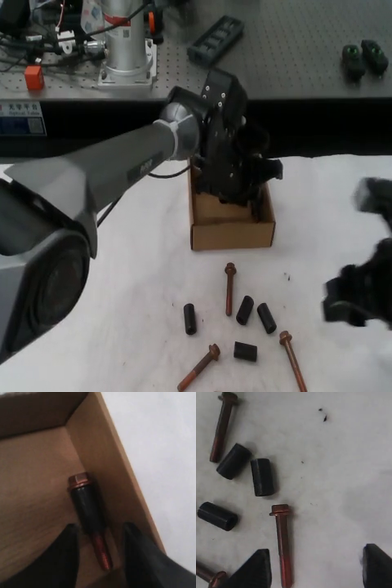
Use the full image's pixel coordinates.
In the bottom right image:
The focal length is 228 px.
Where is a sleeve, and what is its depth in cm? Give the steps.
Position in the image: (262, 476)
Endpoints: (260, 458), (265, 496)
Apparent size = √((265 − 260)² + (496 − 458)²) = 38 px
Physical size ≈ 3.6 cm
Distance from the camera = focal length × physical size ÷ apparent size = 228 × 3.6 ÷ 38 = 21.6 cm
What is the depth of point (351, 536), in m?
0.203
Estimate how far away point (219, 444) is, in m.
0.241
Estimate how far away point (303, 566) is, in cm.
21.2
